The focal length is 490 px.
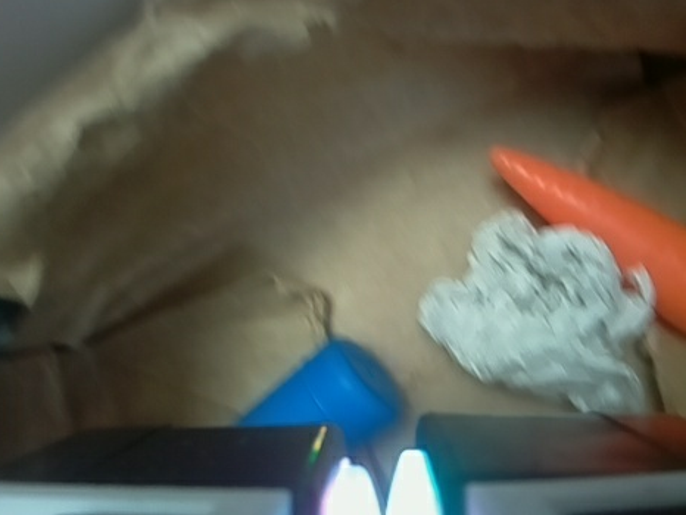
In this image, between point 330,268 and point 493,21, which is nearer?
point 493,21

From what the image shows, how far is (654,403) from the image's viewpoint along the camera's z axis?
0.16 m

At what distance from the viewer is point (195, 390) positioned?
18.4 cm

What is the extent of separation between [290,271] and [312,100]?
62 mm

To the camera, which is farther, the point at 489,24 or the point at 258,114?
the point at 258,114

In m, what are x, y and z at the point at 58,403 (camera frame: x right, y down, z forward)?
(-0.104, 0.053, 0.171)

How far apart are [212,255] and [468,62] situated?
0.373ft

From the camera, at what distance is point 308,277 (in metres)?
0.18

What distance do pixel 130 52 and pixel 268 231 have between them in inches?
3.82

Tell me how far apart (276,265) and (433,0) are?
10.5cm

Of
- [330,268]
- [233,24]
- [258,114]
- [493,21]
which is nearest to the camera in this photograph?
[233,24]

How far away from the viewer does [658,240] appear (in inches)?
5.61

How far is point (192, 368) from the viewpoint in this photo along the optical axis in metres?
0.18

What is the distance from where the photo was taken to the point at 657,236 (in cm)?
14.3

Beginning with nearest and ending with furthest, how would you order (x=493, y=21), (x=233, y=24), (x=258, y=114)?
(x=233, y=24) → (x=493, y=21) → (x=258, y=114)

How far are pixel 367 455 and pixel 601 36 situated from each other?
148 millimetres

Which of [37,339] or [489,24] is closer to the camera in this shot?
[489,24]

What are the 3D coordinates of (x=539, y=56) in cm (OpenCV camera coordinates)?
(6.8, -7.0, 16.6)

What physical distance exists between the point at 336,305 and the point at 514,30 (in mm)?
106

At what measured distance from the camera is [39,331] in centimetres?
15.6

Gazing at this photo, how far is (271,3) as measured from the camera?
9.8 cm

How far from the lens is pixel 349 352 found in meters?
0.15

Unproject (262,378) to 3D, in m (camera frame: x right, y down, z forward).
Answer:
(-0.030, 0.045, 0.180)
